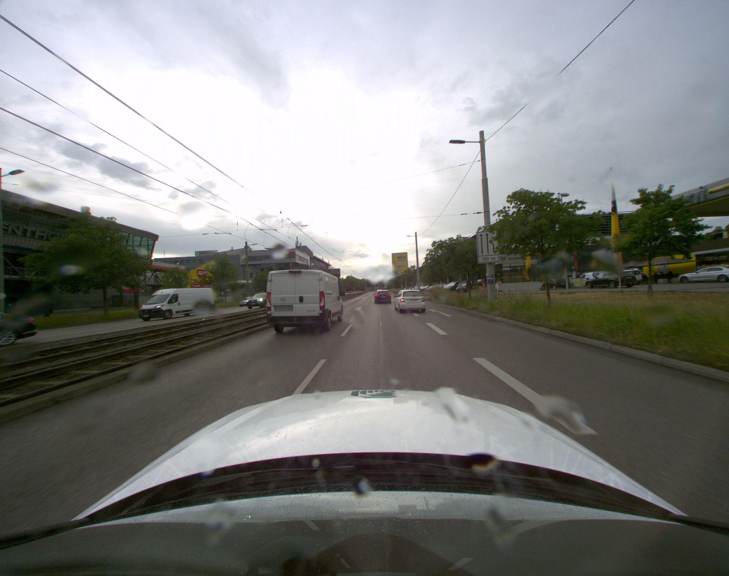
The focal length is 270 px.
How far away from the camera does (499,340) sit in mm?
7673

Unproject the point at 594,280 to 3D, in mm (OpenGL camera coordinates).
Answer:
(24009, 653, -29179)

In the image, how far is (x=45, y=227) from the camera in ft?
124

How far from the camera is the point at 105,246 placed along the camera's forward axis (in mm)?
25614

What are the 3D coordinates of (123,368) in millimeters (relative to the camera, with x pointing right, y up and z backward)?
(-5224, -1719, -5792)

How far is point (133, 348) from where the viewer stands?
834 cm

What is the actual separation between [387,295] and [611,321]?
69.4ft

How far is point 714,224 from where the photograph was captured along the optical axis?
13132mm

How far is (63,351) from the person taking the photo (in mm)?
8586

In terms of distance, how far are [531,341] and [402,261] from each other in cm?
4973

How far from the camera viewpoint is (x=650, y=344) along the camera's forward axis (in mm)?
5727

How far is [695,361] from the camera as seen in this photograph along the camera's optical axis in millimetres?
4734

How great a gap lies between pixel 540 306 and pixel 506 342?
5177 millimetres

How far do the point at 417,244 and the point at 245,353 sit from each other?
1745 inches

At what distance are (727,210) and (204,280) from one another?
57252 millimetres

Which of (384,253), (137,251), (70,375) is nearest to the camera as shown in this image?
(70,375)

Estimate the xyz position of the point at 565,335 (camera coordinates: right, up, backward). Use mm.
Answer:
(5652, -1393, -7856)

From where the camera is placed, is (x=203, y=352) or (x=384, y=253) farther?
(x=384, y=253)

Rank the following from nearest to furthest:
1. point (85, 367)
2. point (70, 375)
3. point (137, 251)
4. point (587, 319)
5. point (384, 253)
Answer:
point (70, 375) → point (85, 367) → point (587, 319) → point (137, 251) → point (384, 253)

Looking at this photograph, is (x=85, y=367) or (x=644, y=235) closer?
(x=85, y=367)

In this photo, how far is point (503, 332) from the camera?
8.85 metres

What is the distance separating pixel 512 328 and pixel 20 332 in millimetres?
18569

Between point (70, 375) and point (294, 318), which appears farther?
point (294, 318)
